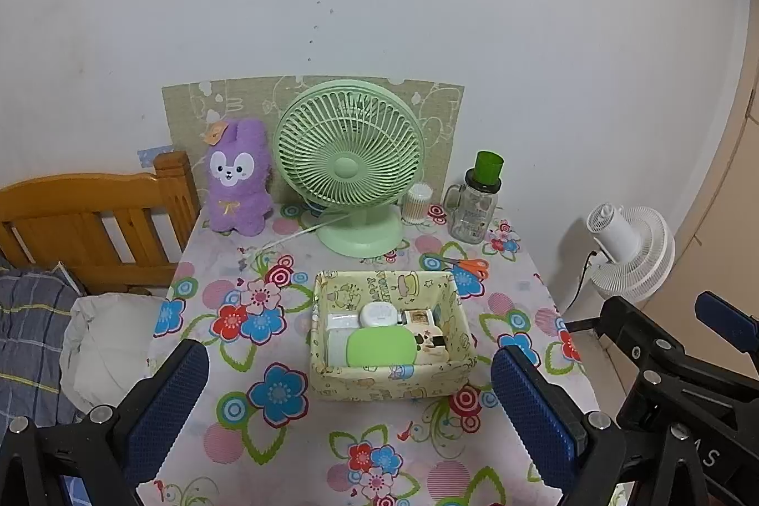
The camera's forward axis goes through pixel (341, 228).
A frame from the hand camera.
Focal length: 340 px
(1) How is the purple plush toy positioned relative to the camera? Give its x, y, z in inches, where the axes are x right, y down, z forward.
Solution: -8.1, -3.3, 24.6
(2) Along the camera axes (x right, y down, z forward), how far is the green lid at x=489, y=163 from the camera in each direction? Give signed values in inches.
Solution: 10.3, -5.9, 22.9
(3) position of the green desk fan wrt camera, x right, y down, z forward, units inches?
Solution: 0.0, -5.2, 17.4
